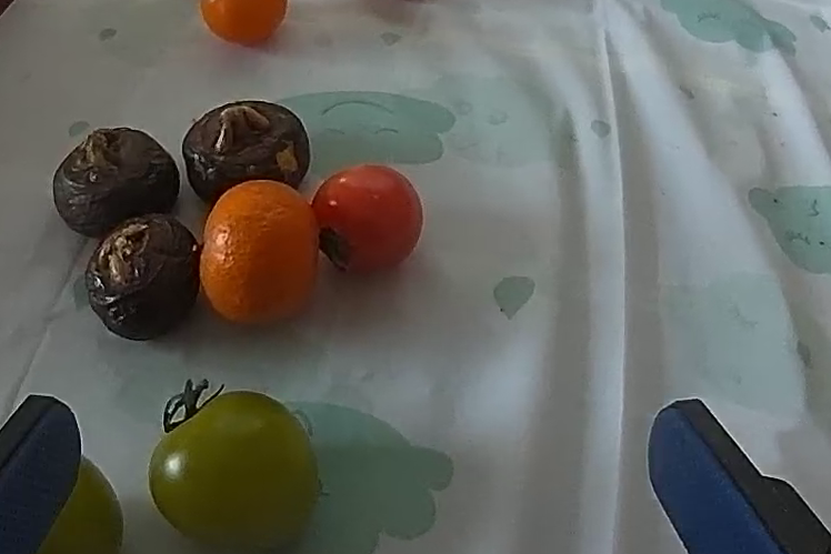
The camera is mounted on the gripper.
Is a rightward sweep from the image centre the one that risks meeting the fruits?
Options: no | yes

no

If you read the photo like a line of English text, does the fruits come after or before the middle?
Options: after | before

before

